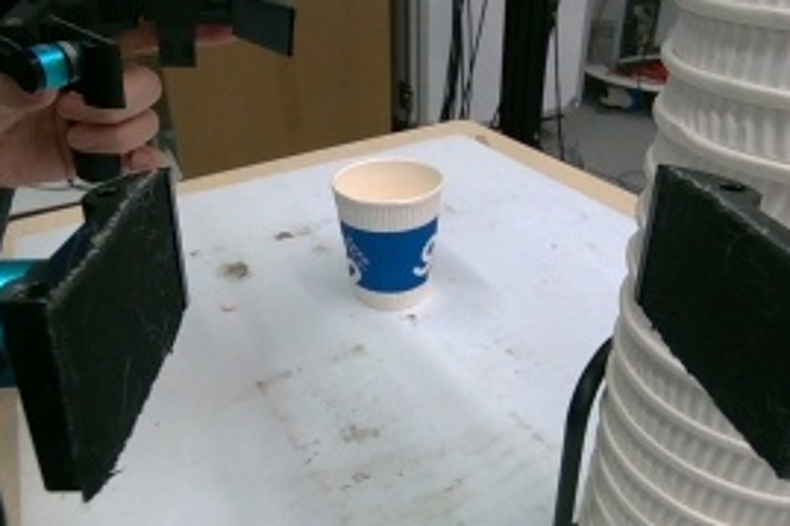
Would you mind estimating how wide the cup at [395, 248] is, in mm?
63 millimetres
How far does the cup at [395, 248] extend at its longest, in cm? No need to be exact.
11 centimetres
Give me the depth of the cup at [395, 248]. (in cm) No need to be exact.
44 centimetres
